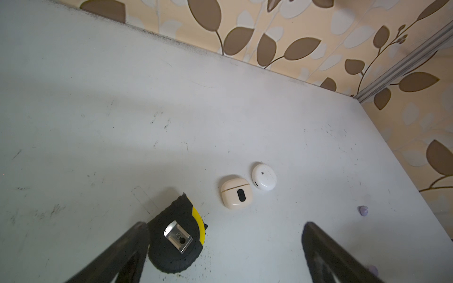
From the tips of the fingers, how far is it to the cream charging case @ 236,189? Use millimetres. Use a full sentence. Measured from the fingertips, the cream charging case @ 236,189 is 168 millimetres away.
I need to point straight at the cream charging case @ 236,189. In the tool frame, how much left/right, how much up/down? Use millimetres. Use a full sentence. The in-plane displacement from the gripper axis to the cream charging case @ 236,189 amounts to 20 millimetres right and 94 millimetres down.
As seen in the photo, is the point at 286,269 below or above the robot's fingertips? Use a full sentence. In the photo, the point at 286,269 is below the robot's fingertips.
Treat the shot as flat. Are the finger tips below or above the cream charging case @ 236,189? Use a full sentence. In the shot, the finger tips are below the cream charging case @ 236,189.
